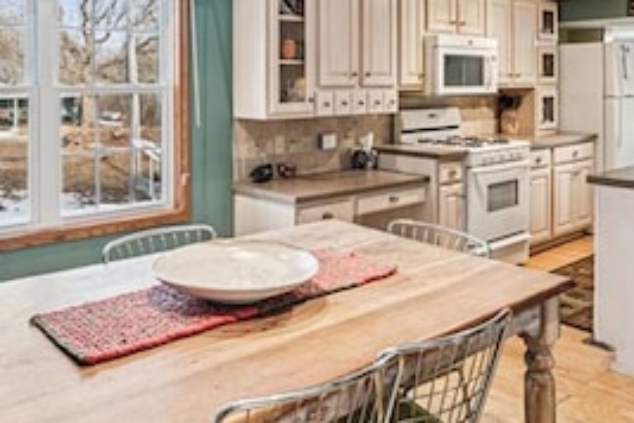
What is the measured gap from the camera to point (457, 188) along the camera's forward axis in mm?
4555

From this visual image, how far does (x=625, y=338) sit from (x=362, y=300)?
6.77ft

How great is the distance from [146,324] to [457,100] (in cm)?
449

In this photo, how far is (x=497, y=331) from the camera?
168 cm

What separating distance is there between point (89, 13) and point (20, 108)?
2.04 feet

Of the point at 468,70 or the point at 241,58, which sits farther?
the point at 468,70

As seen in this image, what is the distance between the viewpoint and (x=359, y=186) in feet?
13.1

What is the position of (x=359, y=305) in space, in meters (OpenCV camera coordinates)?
(0.11, 0.24, 1.87)

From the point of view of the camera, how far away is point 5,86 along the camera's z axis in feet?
9.67

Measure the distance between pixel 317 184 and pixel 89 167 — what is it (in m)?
1.38

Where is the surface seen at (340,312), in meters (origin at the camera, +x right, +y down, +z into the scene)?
(0.05, 0.26, 1.81)

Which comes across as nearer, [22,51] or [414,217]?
[22,51]

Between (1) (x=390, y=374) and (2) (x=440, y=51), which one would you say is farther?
(2) (x=440, y=51)

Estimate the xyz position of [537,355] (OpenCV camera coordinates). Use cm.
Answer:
(64, 41, 212)

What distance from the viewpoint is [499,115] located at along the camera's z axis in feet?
20.1

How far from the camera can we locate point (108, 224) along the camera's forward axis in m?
3.37

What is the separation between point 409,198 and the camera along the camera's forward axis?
4.34 m

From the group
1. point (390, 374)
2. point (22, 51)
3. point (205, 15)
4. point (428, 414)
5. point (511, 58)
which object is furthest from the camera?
point (511, 58)

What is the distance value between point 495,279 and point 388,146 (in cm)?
286

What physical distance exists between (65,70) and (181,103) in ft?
2.29

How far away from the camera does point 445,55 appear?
4749mm

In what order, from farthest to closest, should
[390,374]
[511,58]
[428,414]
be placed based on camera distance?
[511,58], [428,414], [390,374]

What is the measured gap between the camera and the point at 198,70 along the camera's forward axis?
3630 millimetres
